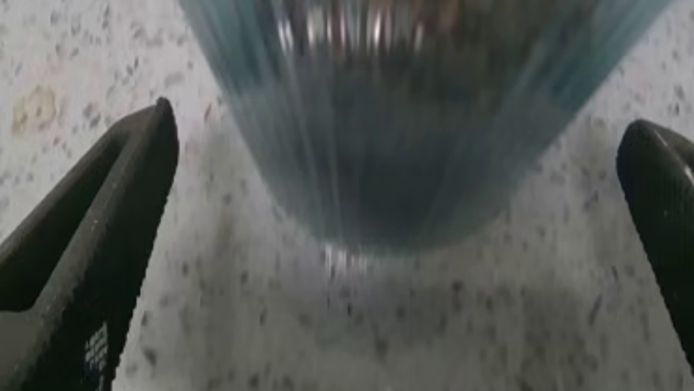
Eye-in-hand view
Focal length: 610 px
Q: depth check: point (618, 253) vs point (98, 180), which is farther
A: Point (618, 253).
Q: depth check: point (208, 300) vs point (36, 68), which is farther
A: Point (36, 68).
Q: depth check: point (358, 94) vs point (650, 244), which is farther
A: Point (650, 244).
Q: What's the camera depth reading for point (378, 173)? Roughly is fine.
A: 100 mm.
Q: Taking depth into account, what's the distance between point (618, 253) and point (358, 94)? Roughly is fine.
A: 97 mm.
